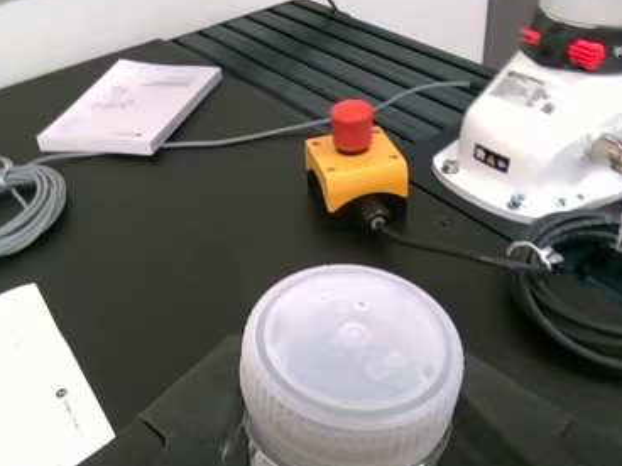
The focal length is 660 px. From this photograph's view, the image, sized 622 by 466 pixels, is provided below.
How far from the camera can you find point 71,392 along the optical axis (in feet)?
1.493

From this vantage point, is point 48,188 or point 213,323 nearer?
point 213,323

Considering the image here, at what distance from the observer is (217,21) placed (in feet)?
3.646

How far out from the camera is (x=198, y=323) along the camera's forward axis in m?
0.507

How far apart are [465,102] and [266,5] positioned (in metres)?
0.520

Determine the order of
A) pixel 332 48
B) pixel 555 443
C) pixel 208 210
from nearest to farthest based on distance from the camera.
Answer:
pixel 555 443 < pixel 208 210 < pixel 332 48

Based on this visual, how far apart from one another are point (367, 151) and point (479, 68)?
33.4 centimetres

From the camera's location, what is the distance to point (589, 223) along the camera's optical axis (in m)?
0.532

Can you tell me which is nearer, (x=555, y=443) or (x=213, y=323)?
(x=555, y=443)

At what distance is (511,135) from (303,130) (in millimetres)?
247

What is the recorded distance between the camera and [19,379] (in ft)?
1.534

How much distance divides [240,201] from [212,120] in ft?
0.607

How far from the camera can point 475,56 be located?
1549 millimetres

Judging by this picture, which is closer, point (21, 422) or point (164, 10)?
point (21, 422)

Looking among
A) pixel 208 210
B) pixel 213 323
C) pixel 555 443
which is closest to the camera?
pixel 555 443

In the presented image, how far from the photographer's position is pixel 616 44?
54.4 centimetres

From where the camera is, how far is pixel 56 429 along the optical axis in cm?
42.9

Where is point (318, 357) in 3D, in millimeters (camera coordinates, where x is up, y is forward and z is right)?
(-16, 87, 1)

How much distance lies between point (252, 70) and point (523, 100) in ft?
1.395

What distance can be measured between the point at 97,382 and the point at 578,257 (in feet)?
1.258

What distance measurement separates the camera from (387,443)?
0.267 feet

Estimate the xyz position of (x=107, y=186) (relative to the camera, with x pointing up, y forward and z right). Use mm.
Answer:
(48, 676, -212)

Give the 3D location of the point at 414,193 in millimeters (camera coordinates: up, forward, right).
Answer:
(37, 622, 95)
